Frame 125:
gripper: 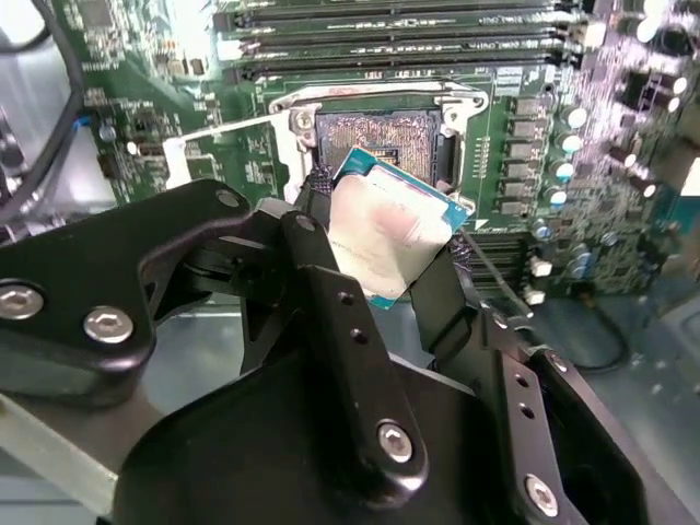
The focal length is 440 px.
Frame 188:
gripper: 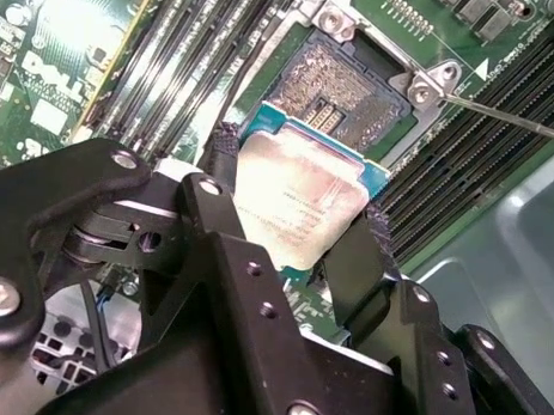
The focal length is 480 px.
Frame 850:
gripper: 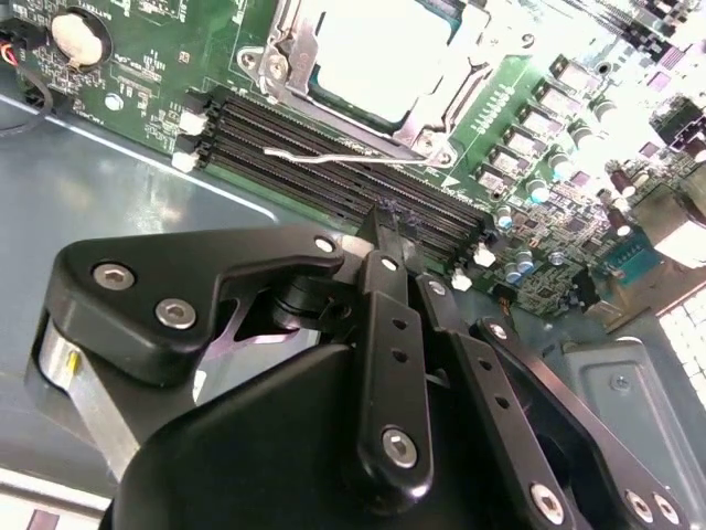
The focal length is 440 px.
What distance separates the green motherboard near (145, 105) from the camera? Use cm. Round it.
20 centimetres, roughly.

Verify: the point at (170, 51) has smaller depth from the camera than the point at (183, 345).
No

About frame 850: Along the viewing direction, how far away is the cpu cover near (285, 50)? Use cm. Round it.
17 centimetres, roughly.

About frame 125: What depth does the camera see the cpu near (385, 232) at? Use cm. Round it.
Estimated at 15 centimetres.

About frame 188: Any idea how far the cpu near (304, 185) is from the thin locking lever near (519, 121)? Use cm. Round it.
Around 7 centimetres, point to point.

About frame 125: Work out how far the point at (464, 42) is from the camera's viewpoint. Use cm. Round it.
About 19 centimetres from the camera.

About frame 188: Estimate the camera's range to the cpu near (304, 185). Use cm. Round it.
Somewhere near 14 centimetres.

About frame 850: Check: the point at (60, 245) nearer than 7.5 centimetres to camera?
No

